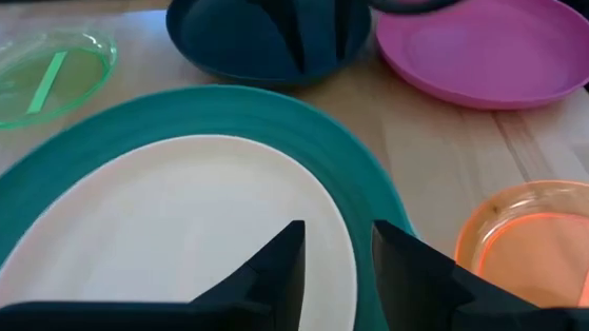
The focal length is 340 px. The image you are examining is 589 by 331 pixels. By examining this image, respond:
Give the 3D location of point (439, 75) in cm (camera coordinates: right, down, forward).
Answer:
(13.8, -8.5, 32.0)

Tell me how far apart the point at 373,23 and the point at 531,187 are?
24.2cm

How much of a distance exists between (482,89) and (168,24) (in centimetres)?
30.4

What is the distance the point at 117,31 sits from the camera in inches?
16.19

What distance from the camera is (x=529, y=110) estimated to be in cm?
28.6

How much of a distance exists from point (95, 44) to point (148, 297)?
32.3 cm

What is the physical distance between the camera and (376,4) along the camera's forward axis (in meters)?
0.274

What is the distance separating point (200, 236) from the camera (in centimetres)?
22.4

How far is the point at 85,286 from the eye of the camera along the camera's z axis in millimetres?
205

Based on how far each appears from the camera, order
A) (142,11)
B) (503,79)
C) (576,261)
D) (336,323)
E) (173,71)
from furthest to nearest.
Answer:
1. (142,11)
2. (173,71)
3. (503,79)
4. (576,261)
5. (336,323)

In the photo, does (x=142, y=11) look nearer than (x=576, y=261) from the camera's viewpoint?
No

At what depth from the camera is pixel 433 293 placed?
63 mm

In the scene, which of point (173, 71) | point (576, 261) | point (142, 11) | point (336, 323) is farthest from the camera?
point (142, 11)

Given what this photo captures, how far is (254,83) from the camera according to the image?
0.291m

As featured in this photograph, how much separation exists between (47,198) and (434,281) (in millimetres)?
239

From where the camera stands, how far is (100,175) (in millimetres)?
226

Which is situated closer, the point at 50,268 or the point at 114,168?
the point at 50,268

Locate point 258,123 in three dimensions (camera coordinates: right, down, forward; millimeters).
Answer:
(-25, -29, 243)

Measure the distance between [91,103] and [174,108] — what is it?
5.61 inches

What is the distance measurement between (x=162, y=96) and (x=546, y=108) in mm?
313

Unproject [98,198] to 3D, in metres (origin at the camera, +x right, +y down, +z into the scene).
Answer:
(-0.129, 0.022, 0.226)

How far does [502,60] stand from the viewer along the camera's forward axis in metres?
0.327

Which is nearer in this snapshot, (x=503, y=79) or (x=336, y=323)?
(x=336, y=323)
